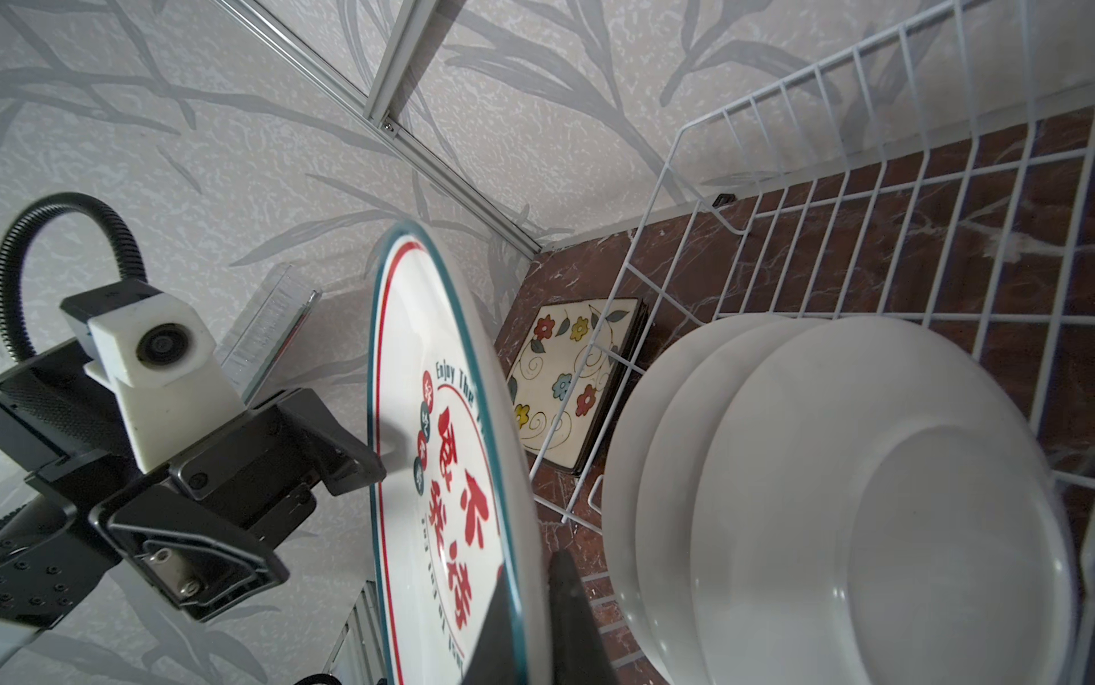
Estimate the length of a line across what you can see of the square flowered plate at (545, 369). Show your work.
Physical span ≈ 20.7 cm
Edge pixels: (533, 453), (596, 299)
Apparent span = √((596 − 533)² + (453 − 299)²) = 166 px
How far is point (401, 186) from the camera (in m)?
0.75
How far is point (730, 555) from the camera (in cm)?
14.4
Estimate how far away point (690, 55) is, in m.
0.39
